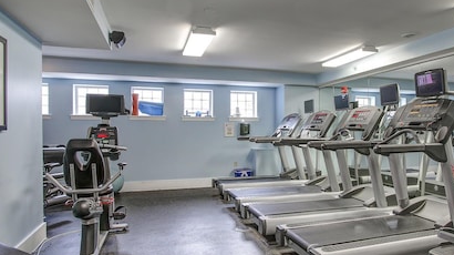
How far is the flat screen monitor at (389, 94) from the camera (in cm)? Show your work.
Opposite edges: (389, 83), (389, 106)
True span: about 28.1 cm
Span in the image = 106 - 83 = 23 px
Focal length: about 320 px
Distance = focal length * true span / span in the image = 320 * 28.1 / 23 = 391.0 cm
